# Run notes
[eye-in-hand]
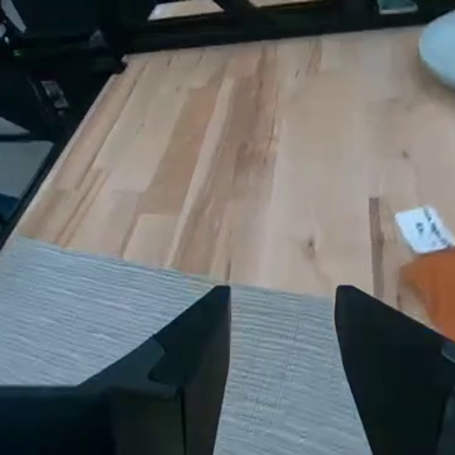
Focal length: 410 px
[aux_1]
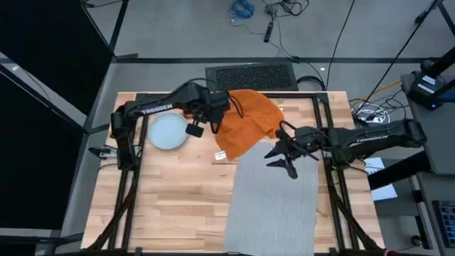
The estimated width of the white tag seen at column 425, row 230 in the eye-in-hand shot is 4 cm.
